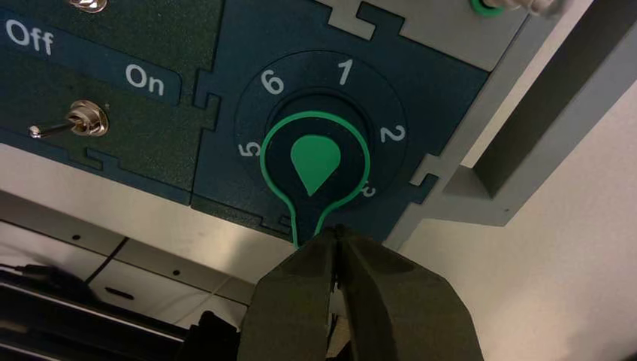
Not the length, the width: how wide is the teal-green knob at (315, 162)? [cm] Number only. 4.1
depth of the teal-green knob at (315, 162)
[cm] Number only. 11.7
